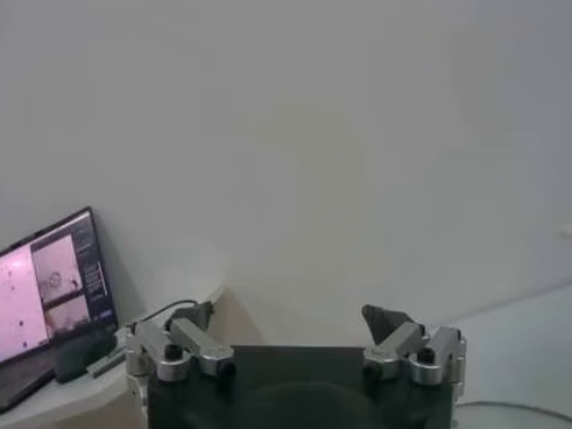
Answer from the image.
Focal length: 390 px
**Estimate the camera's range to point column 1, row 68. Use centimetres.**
Seen from the camera, point column 1, row 68 lies at a depth of 71.8 centimetres.

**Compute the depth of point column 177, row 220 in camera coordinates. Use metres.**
The camera is separated from point column 177, row 220 by 0.683 metres.

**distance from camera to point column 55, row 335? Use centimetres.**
The camera sees point column 55, row 335 at a depth of 69.2 centimetres.

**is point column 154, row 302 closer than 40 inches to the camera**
Yes.

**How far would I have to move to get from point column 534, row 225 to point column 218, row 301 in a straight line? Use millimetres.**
From point column 534, row 225 to point column 218, row 301 it is 520 millimetres.

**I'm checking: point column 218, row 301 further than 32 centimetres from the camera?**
Yes.

